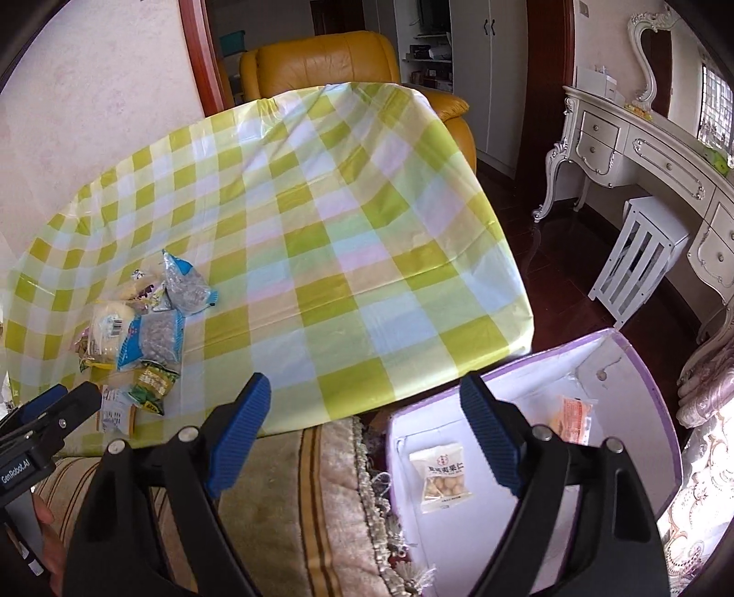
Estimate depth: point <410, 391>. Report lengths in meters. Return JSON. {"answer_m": 0.221}
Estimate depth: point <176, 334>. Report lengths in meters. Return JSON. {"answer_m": 0.252}
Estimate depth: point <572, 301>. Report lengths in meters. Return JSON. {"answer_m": 0.966}
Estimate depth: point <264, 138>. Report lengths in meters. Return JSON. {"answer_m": 0.510}
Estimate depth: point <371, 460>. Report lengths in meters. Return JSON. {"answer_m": 0.220}
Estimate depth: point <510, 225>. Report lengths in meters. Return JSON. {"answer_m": 1.319}
